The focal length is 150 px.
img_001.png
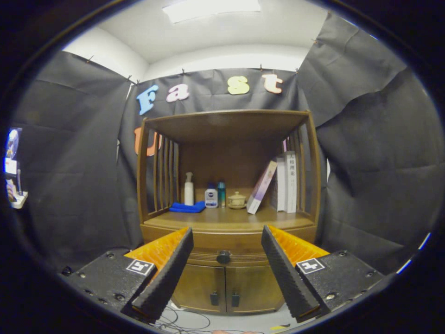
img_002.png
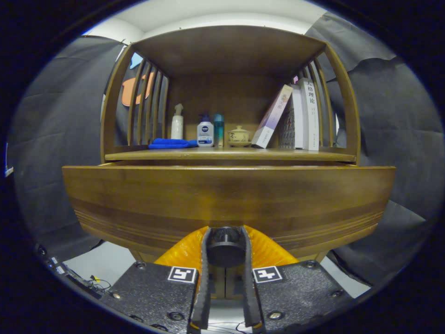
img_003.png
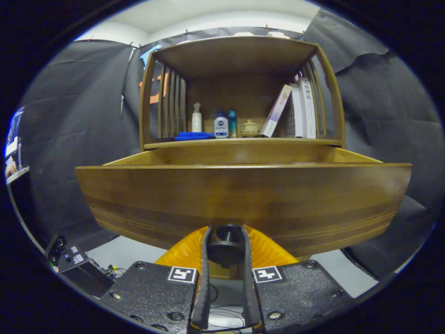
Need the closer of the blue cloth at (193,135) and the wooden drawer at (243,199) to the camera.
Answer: the wooden drawer
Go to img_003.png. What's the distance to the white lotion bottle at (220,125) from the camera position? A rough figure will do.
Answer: 62 centimetres
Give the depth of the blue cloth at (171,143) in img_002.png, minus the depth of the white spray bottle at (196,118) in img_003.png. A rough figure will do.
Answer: -19 centimetres
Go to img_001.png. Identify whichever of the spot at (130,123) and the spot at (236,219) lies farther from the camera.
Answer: the spot at (130,123)
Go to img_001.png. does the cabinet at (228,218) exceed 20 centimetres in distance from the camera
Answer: yes
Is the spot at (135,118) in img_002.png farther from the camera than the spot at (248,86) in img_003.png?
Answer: no
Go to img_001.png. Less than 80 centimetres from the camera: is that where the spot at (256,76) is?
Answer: no
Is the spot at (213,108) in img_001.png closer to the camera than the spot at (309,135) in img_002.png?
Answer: no
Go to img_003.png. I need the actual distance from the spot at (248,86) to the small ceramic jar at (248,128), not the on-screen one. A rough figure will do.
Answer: 26 centimetres
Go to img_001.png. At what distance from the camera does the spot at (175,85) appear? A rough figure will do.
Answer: 126 centimetres
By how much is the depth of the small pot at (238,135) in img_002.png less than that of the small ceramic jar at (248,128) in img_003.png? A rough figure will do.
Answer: 9 centimetres
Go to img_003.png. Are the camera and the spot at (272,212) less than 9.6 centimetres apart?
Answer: no
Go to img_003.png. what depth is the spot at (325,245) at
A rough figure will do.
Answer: 15 centimetres
